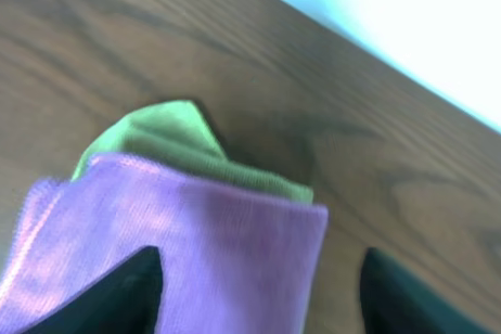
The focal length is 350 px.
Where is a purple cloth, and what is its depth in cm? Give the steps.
Pixel: (236, 238)
Endpoints: (14, 243), (320, 245)
Size in the image = √((320 - 14)² + (245 - 243)²) = 306 px
True size ≈ 15.6 cm
Depth = focal length × true size / size in the image = 350 × 15.6 / 306 = 17.8 cm
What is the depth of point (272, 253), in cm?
19.7
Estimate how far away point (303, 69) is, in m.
0.290
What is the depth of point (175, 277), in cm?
18.5
